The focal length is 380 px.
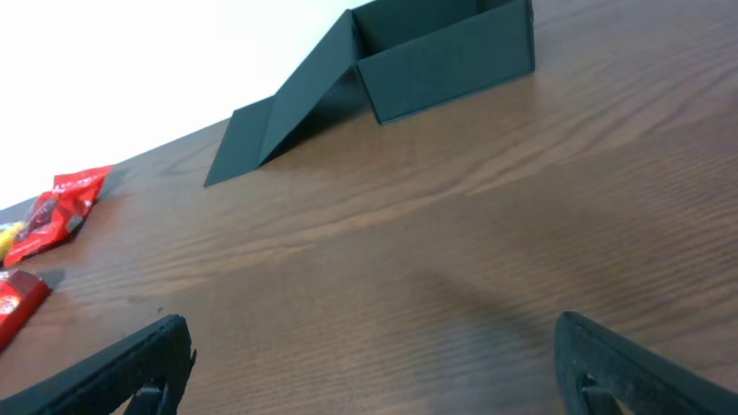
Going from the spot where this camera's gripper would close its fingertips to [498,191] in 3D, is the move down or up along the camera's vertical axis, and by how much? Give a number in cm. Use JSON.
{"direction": "up", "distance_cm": 4.6}

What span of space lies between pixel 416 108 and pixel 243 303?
0.900ft

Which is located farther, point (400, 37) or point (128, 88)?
point (128, 88)

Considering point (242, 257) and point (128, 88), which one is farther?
point (128, 88)

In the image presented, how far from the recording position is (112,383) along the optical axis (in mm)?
70

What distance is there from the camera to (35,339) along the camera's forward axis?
37.6 centimetres

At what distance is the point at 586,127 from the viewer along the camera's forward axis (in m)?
0.319

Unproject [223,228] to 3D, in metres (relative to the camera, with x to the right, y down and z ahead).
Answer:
(-0.152, 0.025, 0.400)

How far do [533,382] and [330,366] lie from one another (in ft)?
0.406

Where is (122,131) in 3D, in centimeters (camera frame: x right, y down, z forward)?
(-42.4, -12.9, 64.9)

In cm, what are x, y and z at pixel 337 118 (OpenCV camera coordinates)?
(-3.6, -11.3, 48.4)

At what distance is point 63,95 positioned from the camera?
0.606m

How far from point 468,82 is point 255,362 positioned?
343 millimetres

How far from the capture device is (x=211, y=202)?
17.57 inches

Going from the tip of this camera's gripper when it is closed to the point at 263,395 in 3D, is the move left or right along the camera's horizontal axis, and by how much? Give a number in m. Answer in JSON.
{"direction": "left", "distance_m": 0.068}

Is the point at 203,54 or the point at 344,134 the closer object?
the point at 344,134

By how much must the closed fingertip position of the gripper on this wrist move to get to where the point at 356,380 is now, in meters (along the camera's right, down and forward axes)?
(-0.005, 0.075, 0.140)

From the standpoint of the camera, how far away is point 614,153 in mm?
289

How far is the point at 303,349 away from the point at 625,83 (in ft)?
1.193

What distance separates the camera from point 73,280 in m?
0.430

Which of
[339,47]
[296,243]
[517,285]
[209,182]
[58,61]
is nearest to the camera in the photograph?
[517,285]

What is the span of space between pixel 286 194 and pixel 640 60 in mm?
375

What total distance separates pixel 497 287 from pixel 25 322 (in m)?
0.489

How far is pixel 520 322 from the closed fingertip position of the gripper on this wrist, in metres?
0.164

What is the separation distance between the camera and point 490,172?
32.1 cm

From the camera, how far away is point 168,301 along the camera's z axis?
348mm

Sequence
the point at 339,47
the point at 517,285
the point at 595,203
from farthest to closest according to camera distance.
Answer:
the point at 339,47 → the point at 595,203 → the point at 517,285
